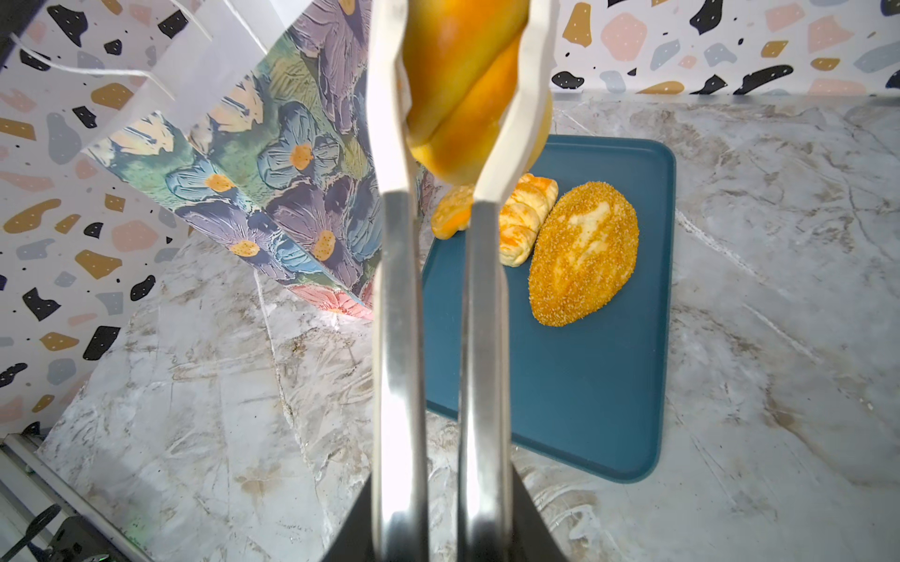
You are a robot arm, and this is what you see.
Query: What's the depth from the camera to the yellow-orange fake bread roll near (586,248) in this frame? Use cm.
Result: Roughly 31 cm.
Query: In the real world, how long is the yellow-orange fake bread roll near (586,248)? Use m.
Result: It comes to about 0.15 m.
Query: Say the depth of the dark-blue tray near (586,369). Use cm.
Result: It's roughly 32 cm from the lens.
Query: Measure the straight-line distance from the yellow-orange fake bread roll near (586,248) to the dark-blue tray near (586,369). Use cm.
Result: They're about 11 cm apart.
